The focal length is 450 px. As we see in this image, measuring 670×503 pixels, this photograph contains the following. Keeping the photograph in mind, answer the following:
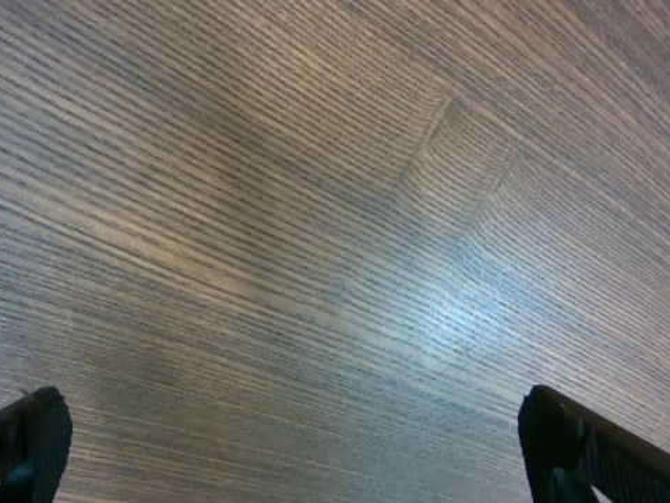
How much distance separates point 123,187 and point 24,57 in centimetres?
4.1

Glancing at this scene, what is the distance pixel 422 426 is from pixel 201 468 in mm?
95

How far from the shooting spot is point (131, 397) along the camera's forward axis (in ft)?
0.489

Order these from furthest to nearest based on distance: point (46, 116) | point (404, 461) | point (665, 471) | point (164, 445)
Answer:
point (404, 461)
point (164, 445)
point (46, 116)
point (665, 471)

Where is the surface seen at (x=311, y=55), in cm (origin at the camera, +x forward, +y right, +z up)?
(14.0, -0.7, 6.1)

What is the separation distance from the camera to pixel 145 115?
12.7 centimetres

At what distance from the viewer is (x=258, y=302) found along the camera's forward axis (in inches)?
6.16

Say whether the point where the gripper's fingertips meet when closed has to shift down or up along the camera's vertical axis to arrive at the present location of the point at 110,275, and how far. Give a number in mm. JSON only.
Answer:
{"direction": "up", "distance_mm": 26}

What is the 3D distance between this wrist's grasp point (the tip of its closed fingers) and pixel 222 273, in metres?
0.067

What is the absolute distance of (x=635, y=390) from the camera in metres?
0.250

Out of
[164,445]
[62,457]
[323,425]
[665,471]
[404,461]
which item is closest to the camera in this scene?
[665,471]

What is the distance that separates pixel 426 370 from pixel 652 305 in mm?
126

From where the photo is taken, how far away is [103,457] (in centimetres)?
15.2

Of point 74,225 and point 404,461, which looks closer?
point 74,225

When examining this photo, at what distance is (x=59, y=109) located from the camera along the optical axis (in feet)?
0.389

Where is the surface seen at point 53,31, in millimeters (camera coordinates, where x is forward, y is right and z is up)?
(113, -74, 58)

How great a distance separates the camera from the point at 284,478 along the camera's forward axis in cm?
18.3

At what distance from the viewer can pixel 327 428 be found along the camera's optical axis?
183 millimetres

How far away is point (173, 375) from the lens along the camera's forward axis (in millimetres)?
153

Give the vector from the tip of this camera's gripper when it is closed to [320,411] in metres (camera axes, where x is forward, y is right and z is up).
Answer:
(0.085, 0.003, -0.029)

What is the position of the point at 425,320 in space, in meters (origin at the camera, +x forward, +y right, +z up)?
(0.185, 0.036, -0.028)

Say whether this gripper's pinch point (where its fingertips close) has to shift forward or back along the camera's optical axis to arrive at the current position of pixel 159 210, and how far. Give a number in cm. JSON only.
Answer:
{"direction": "forward", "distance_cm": 4.1}

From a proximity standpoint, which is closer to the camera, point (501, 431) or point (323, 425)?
point (323, 425)

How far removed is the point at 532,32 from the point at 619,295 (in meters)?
0.130

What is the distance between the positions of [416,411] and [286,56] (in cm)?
15.0

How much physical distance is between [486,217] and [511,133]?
3.2 cm

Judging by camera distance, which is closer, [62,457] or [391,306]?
[62,457]
